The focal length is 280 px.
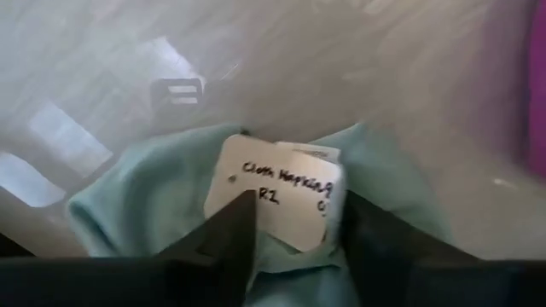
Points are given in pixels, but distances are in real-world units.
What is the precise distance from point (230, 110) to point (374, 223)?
70mm

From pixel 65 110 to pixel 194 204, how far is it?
6.4 centimetres

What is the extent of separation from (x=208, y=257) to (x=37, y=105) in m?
0.104

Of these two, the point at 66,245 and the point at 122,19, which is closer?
the point at 122,19

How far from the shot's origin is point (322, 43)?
10.5 centimetres

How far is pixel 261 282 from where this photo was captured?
0.394 ft

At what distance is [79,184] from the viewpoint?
123 millimetres

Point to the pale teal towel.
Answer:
(146, 192)

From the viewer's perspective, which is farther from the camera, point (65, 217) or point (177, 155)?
point (65, 217)

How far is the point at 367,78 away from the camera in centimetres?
11.1

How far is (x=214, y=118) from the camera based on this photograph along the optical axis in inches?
4.51

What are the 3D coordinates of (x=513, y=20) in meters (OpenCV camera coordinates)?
(0.091, -0.052, 0.105)

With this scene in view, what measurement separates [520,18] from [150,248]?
0.582 feet

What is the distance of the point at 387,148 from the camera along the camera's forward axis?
0.116 m

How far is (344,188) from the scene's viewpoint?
3.59 inches

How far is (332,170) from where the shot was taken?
0.089 metres

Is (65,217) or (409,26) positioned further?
(65,217)

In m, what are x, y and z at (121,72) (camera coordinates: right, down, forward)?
(-0.059, -0.032, 0.105)
